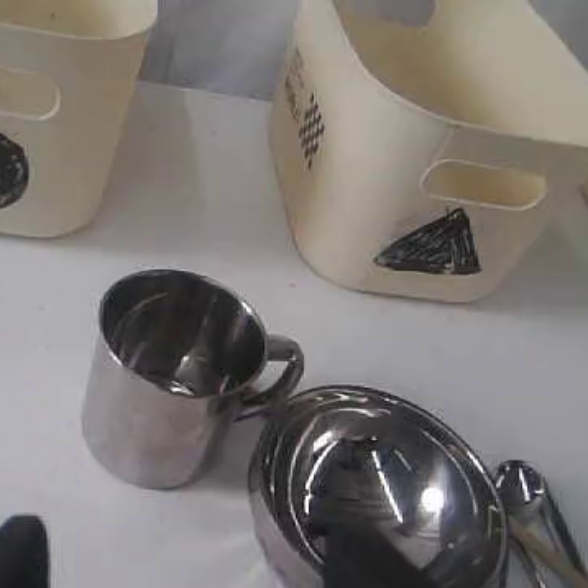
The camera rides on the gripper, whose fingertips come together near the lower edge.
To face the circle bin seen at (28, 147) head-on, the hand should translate 8.6 cm left and 2.3 cm up.
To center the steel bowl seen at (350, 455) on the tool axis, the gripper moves 8.4 cm right and 11.5 cm down.
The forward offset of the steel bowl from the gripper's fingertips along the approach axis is 25.9 cm.
